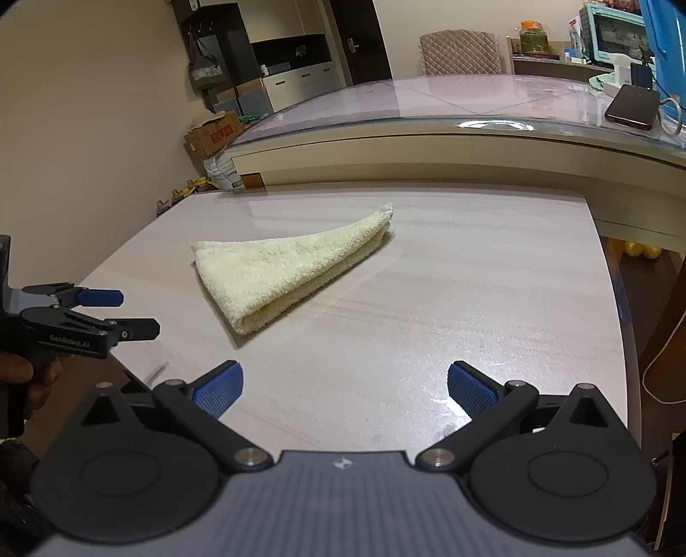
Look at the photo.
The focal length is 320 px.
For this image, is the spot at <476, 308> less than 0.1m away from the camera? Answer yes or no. No.
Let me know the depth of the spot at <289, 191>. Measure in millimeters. 490mm.
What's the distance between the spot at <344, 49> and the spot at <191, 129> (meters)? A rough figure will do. 1.98m.
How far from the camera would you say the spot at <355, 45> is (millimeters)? 2723mm.
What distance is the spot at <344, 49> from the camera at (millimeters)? 2813mm.
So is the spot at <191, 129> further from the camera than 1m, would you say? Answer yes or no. Yes.
